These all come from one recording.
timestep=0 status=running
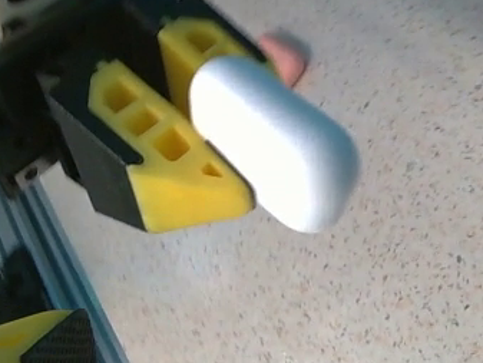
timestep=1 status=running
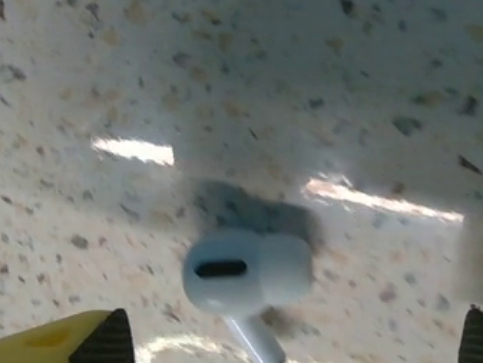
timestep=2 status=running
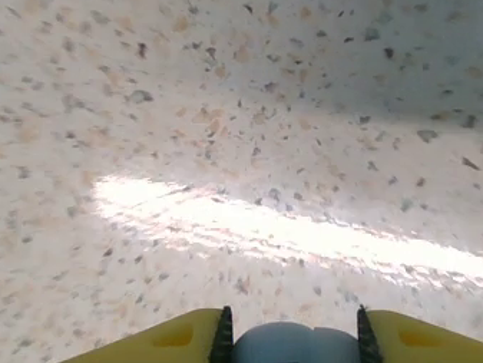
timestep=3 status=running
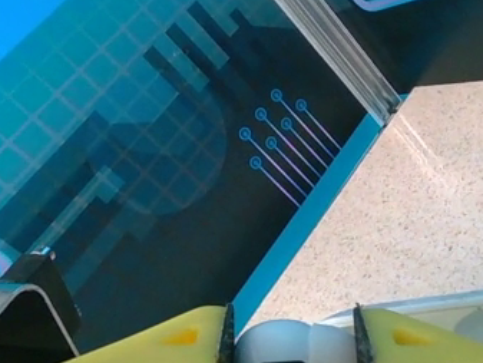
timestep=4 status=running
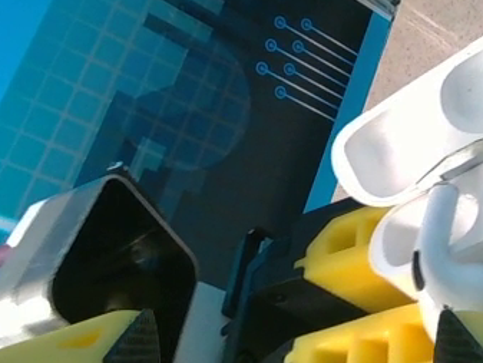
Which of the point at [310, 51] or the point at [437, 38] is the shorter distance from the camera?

The point at [437, 38].

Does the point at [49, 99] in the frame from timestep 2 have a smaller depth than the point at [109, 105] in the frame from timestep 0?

Yes.

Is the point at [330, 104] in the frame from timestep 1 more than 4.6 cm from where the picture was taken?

Yes.

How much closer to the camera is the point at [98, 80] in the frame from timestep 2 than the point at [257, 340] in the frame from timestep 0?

28.4 cm.

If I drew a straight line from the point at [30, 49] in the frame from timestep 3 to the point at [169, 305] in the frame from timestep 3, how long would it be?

Around 35.1 cm.

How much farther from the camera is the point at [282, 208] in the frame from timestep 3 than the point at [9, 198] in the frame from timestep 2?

63.8 cm.

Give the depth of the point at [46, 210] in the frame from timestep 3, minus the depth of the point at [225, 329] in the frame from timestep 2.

57.6 cm.

